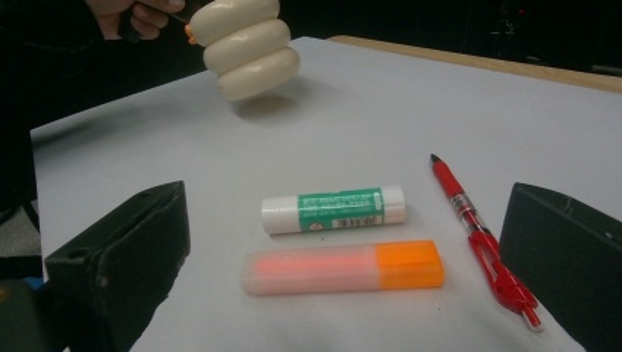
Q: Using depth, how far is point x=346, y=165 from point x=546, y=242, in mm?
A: 212
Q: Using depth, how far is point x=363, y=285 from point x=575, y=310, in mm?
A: 117
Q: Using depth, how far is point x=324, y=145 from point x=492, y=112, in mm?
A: 175
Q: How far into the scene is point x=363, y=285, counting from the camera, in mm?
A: 178
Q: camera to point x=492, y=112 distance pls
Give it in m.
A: 0.324
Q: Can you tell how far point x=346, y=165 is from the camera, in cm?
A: 28.5
